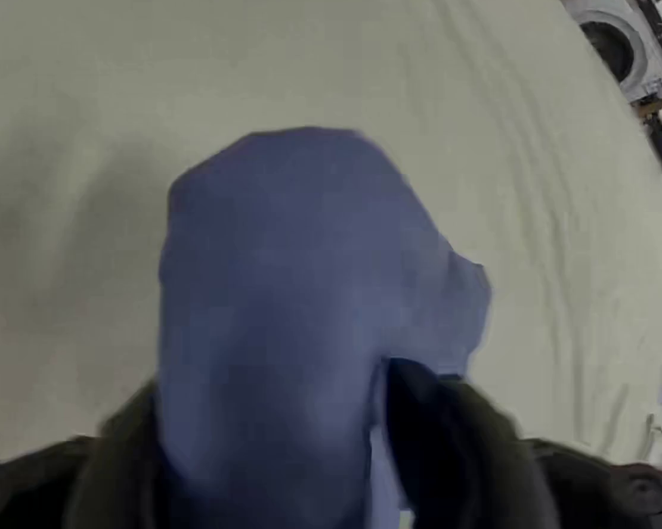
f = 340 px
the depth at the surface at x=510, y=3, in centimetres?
37.9 cm.
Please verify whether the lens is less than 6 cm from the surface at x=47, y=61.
No.
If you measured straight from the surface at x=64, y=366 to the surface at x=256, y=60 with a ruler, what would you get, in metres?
0.213 m.
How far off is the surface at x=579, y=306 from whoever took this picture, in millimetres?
367 mm.
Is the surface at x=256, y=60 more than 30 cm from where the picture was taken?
No.
